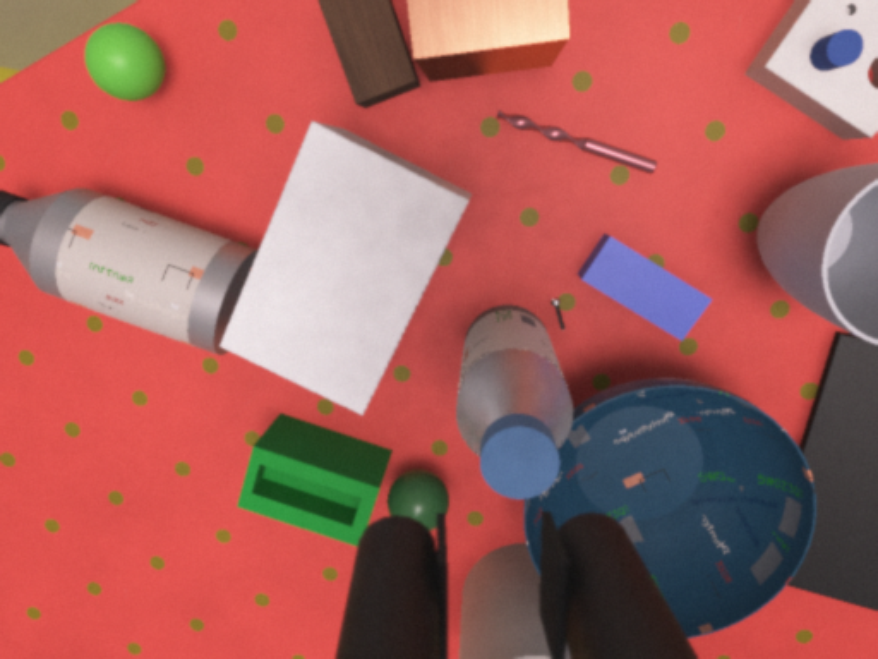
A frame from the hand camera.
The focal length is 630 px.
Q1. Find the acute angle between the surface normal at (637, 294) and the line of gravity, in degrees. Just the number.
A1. 0

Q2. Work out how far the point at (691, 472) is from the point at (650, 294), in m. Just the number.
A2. 0.125

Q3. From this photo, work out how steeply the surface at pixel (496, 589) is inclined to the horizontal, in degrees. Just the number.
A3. 90

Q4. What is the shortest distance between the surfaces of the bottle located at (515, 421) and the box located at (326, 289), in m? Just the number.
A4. 0.035

